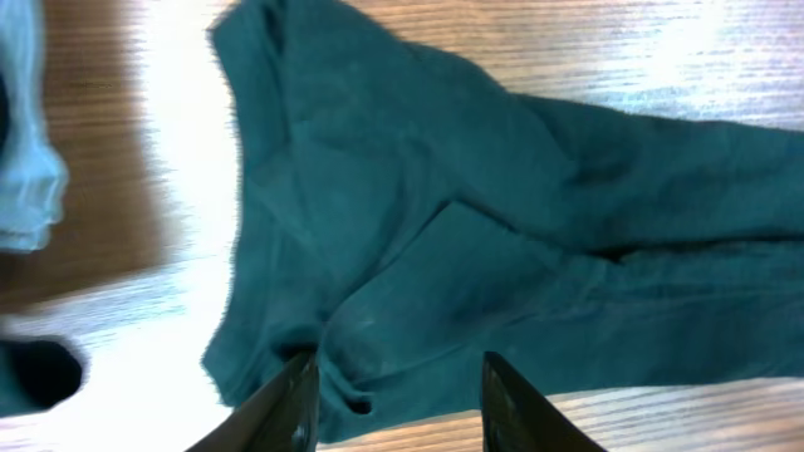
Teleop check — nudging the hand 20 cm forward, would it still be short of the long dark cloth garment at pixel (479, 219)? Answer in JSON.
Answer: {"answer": false}
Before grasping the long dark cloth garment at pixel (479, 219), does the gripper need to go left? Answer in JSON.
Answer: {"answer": false}
